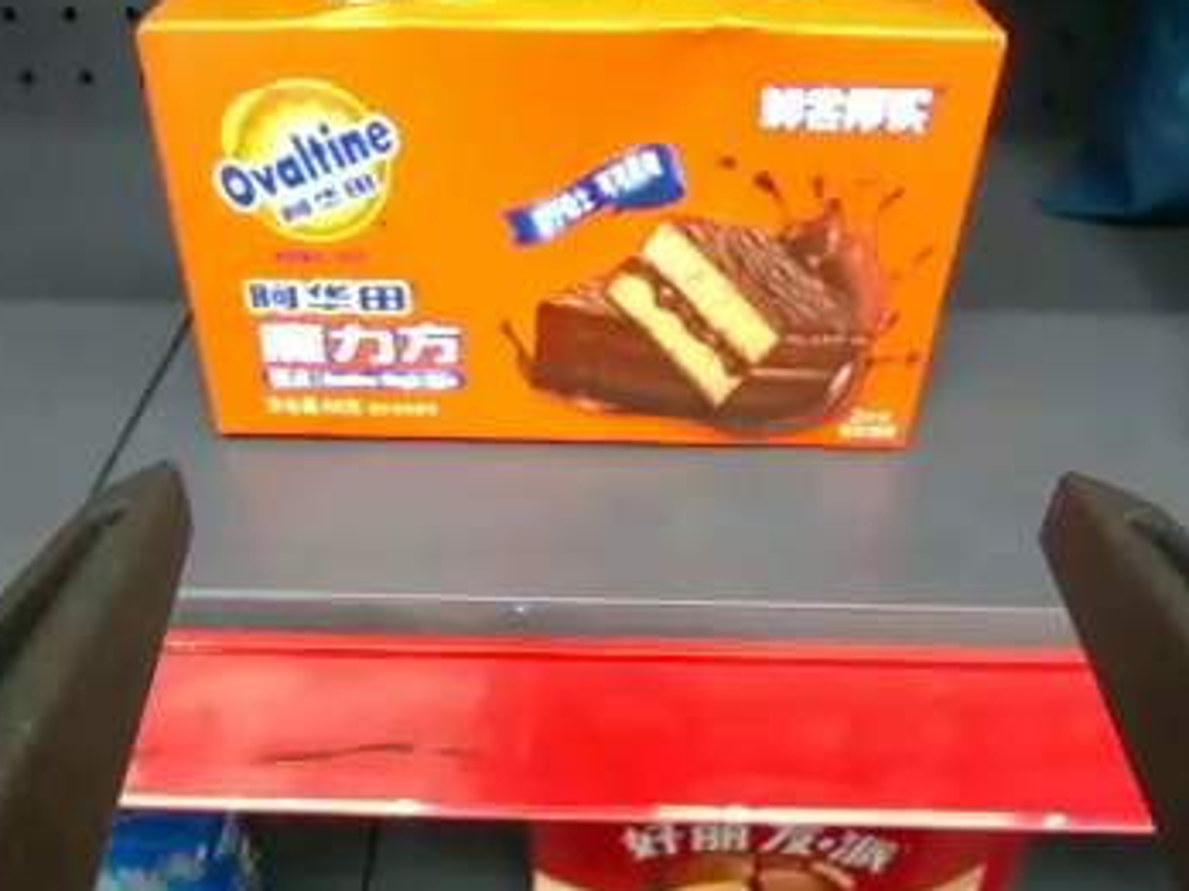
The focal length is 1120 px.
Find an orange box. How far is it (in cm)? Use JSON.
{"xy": [568, 203], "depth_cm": 23.9}
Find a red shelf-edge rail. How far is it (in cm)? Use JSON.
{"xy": [538, 728], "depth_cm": 23.5}
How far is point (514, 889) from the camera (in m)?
0.636
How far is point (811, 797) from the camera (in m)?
0.239
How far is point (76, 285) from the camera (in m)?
0.351
